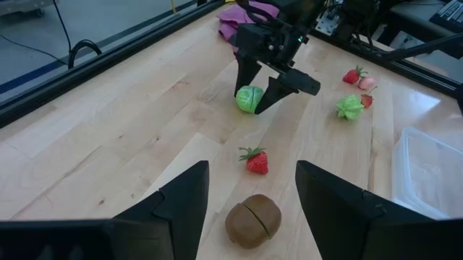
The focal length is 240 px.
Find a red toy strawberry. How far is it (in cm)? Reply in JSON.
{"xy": [256, 156], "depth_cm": 34.1}
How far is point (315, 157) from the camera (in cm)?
39.3
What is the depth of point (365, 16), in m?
0.644
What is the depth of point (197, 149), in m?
0.351
